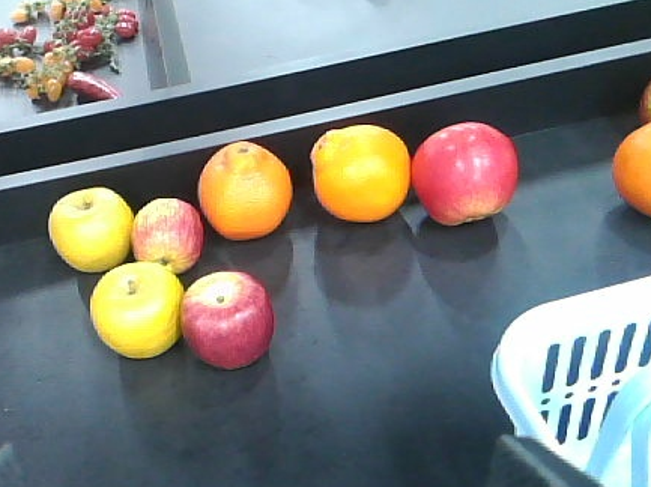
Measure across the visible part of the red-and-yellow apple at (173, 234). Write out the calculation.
Real span: about 6.5 cm
Opposite edges: (135, 221), (202, 244)
Span in the image = sqrt((202 - 135)^2 + (244 - 221)^2) = 71 px
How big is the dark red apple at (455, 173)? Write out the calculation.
Real span: about 9.3 cm
Opposite edges: (412, 184), (517, 159)
Span in the image = sqrt((517 - 412)^2 + (184 - 159)^2) = 108 px
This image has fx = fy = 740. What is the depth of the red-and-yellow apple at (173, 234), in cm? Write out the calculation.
Distance = focal length * real span / span in the image = 740 * 6.5 / 71 = 67.7 cm
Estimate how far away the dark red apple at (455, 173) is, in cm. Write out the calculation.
Distance = focal length * real span / span in the image = 740 * 9.3 / 108 = 63.7 cm
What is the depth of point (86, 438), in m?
0.596
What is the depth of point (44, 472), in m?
0.577
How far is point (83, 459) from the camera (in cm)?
58.2
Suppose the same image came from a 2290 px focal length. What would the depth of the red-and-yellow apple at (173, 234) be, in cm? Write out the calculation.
Distance = focal length * real span / span in the image = 2290 * 6.5 / 71 = 209.6 cm
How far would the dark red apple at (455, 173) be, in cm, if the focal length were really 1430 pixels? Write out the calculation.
Distance = focal length * real span / span in the image = 1430 * 9.3 / 108 = 123.1 cm
